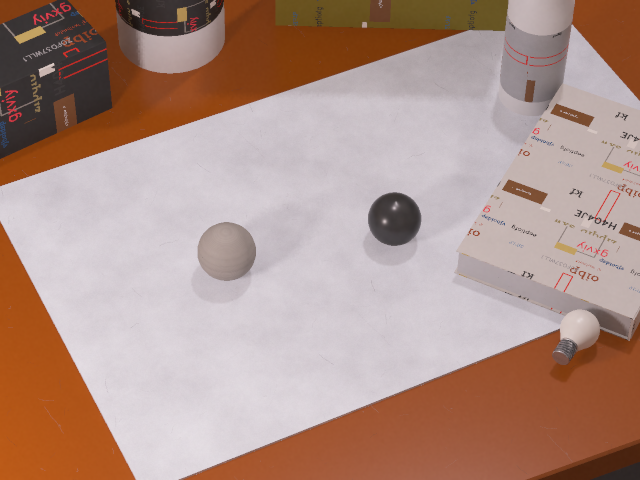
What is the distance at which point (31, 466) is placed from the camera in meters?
1.270

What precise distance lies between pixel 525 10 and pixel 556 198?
146 mm

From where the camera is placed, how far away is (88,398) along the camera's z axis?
51.55 inches

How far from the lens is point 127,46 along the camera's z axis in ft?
5.028

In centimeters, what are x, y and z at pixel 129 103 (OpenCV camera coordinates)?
(-15.2, -10.9, 150.8)

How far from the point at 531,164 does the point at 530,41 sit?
9.6cm

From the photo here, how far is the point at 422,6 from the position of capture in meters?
1.550

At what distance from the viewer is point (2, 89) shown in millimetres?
1417

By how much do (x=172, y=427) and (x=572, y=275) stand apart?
0.307 m

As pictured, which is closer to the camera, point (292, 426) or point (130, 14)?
point (292, 426)

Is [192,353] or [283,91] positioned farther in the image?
[283,91]

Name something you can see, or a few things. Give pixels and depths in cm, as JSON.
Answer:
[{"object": "book", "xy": [567, 215], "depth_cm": 139.6}, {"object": "ball", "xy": [394, 219], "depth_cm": 137.7}]

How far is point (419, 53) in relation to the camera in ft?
5.083

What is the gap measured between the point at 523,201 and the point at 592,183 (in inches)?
2.23

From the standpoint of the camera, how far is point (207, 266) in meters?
1.358

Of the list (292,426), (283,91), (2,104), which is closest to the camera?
(292,426)

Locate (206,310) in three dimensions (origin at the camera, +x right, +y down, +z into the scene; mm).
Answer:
(-82, 51, 1361)

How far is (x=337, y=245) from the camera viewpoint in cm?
140.6
